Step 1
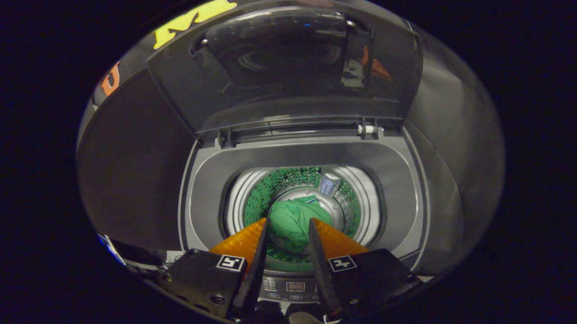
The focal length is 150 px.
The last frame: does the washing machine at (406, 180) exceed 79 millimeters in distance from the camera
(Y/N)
Y
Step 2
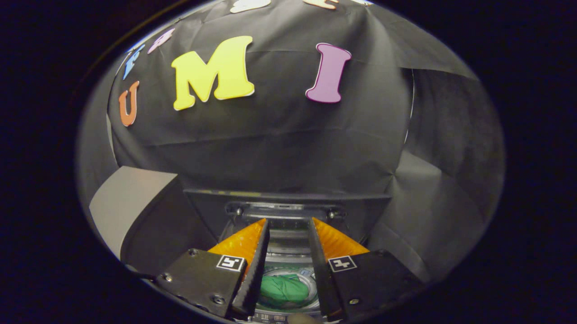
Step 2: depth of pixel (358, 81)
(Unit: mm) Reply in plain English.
Relative to the camera, pixel (358, 81) sits at a depth of 430 millimeters.
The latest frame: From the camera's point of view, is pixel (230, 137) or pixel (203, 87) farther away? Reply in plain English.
Comparing pixel (203, 87) with pixel (230, 137), the object at greater depth is pixel (230, 137).
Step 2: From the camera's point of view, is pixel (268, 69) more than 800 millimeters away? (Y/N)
N
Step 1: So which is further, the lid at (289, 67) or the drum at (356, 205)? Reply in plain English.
Between the lid at (289, 67) and the drum at (356, 205), the one lying at greater depth is the drum.
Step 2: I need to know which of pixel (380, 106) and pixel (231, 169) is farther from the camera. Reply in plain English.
Between pixel (231, 169) and pixel (380, 106), the one that lies farther from the camera is pixel (231, 169).
